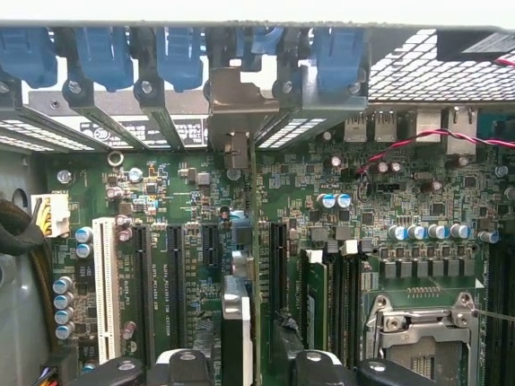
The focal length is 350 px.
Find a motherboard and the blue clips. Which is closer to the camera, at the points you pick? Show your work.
Motherboard: at (370, 197), depth ~ 21.8 cm
Blue clips: at (179, 55), depth ~ 9.0 cm
Comparison: 9.0 < 21.8
Closer to the camera: blue clips
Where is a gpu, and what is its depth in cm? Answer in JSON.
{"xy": [237, 340], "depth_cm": 14.5}
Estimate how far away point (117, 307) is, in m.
0.21
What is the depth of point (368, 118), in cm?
20.1
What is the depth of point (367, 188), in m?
0.22
